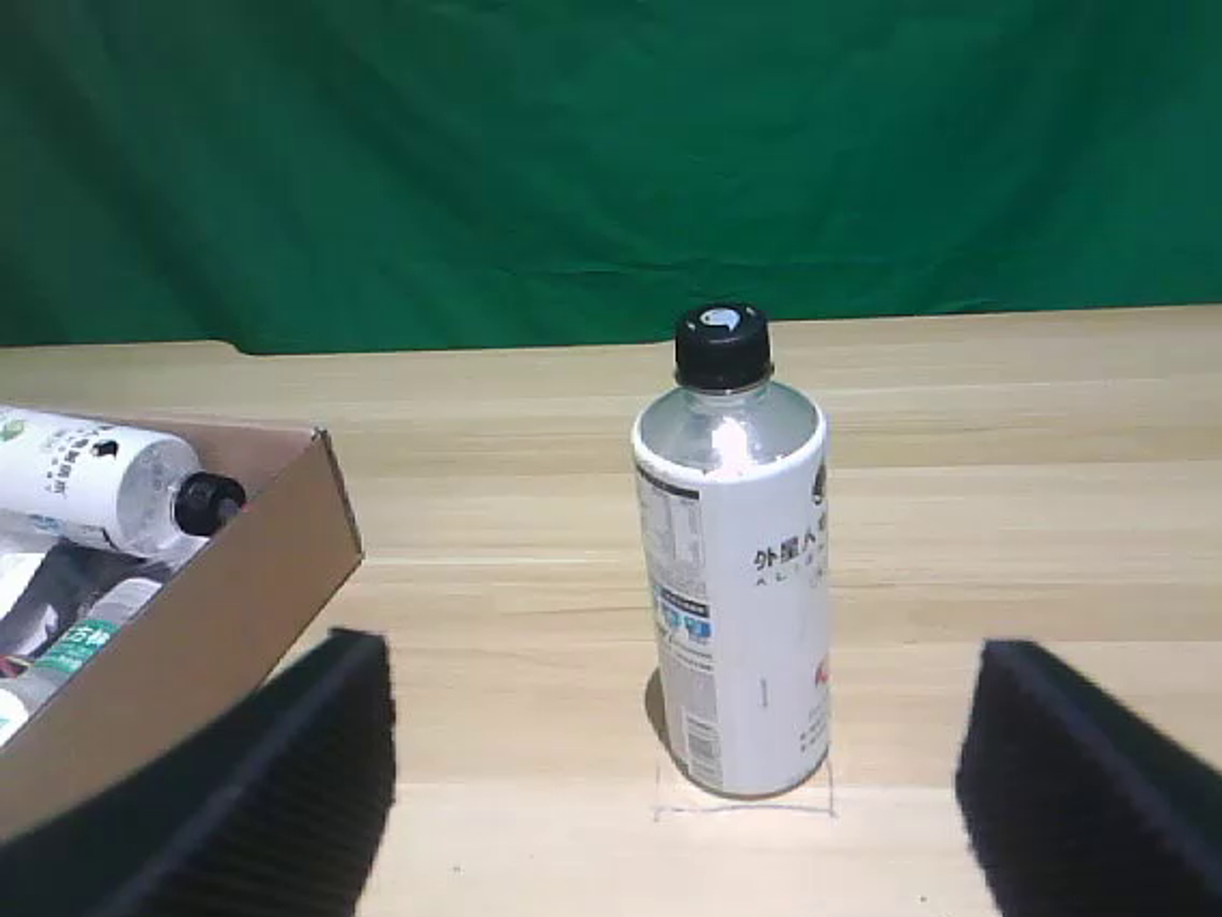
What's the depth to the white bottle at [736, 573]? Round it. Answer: Approximately 35 cm.
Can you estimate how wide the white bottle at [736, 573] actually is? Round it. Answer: Probably around 6 cm.
